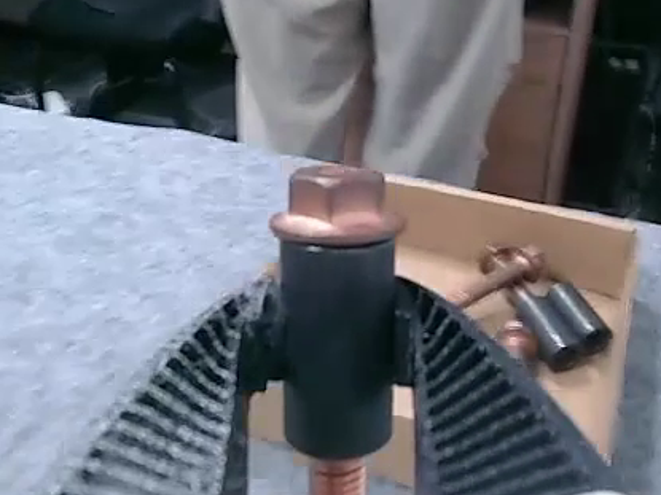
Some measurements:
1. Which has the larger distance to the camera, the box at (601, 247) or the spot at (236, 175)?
spot at (236, 175)
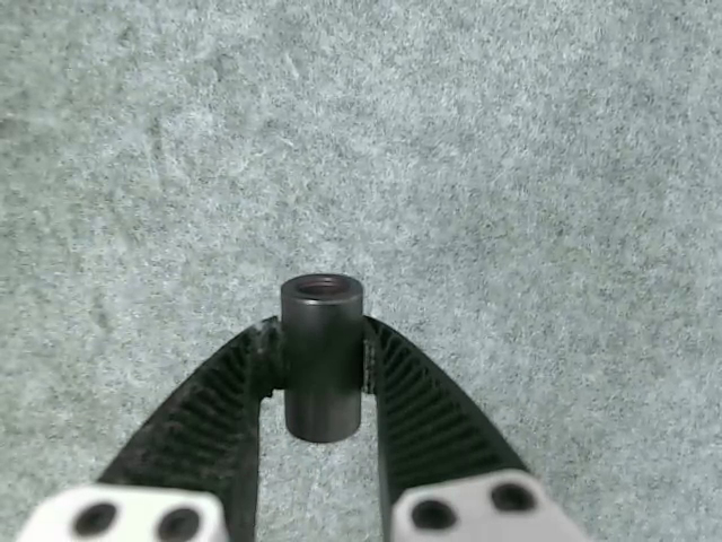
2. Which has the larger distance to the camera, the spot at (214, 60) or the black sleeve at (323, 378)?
spot at (214, 60)
